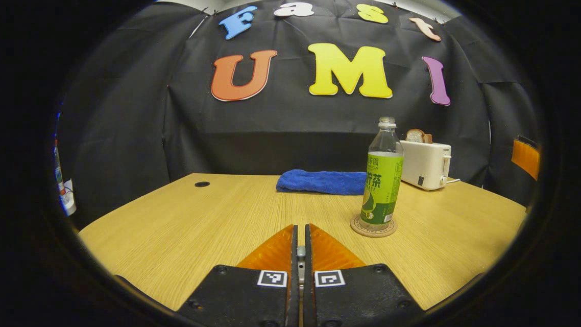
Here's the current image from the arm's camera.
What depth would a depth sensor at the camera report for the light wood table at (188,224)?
approximately 24.2 centimeters
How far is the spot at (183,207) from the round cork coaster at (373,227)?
approximately 39.4 centimeters
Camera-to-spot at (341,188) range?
approximately 40.7 centimeters
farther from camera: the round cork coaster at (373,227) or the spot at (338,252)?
the round cork coaster at (373,227)
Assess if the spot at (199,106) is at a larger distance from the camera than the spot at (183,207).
yep
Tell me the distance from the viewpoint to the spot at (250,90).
approximately 58.4 centimeters
